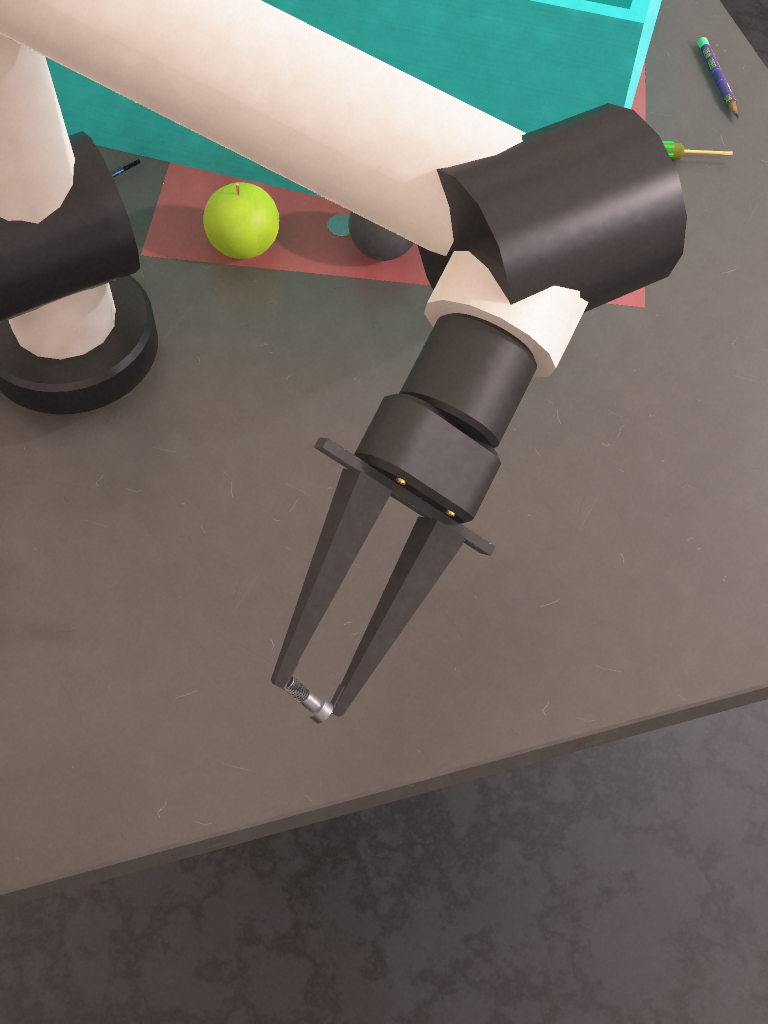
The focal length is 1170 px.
depth reading for the coin at 339,225 (millimetres) ... 979
the bolt at 311,702 depth value (millimetres) ... 581
Distance (the spot at 358,149, the bolt at 311,702) (millimetres) ... 280
greater camera distance (the pen at 718,75, the spot at 358,149) ... pen at 718,75
depth to the spot at 33,136 (millimetres) ... 713
